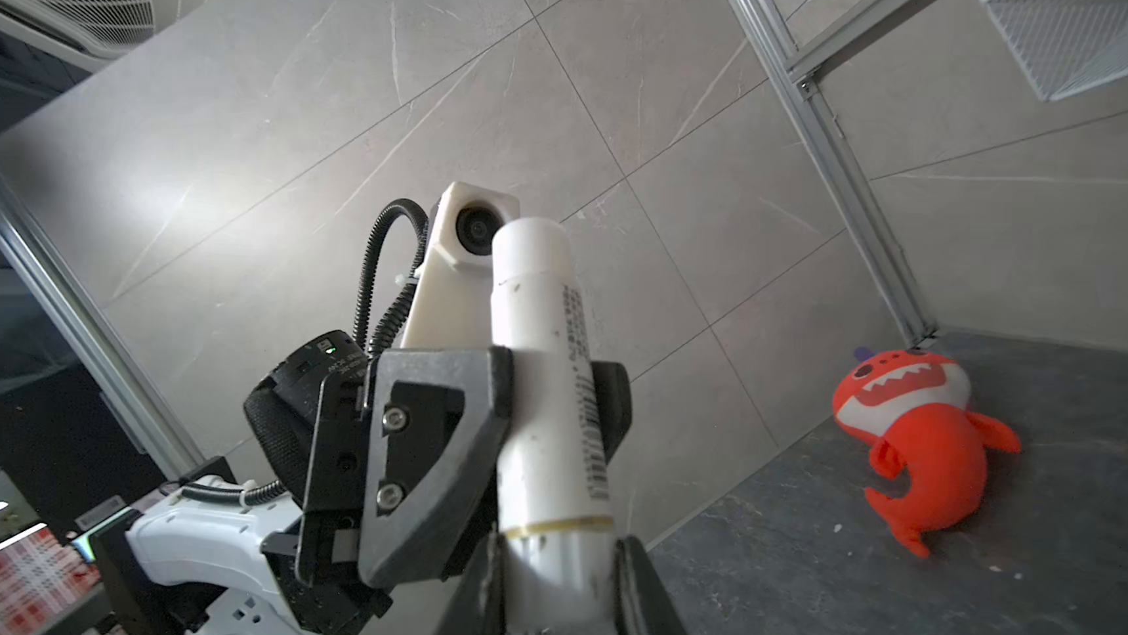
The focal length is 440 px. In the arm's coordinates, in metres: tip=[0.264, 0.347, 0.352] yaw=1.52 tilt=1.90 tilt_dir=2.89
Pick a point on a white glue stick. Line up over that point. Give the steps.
White glue stick: pixel (550, 467)
Spot straight below the gripper: (559, 554)
Error right in the picture ≈ 0.008 m, ignoring height (the point only appears left of the landing spot because of the viewpoint)
Error up in the picture ≈ -0.001 m
Picture right, in the arm's axes = (cos(yaw), sin(yaw)) = (cos(1.52), sin(1.52)) = (0.051, 0.999)
Picture up, in the arm's axes = (-sin(yaw), cos(yaw)) = (-0.999, 0.051)
Move = error right · picture right + error up · picture up = 0.008 · (0.051, 0.999) + (-0.001) · (-0.999, 0.051) = (0.001, 0.008) m
New position = tip + move = (0.264, 0.347) + (0.001, 0.008) = (0.265, 0.355) m
Length of the move = √(0.001² + 0.008²) = 0.008 m
Lined up before moving (within 0.02 m)? 0.008 < 0.02, so yes
